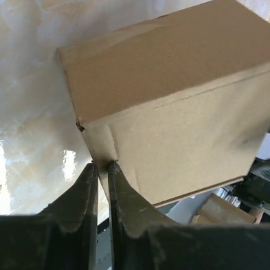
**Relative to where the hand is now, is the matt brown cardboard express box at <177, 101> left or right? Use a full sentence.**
Relative to the gripper, the matt brown cardboard express box at <177, 101> is on the right.

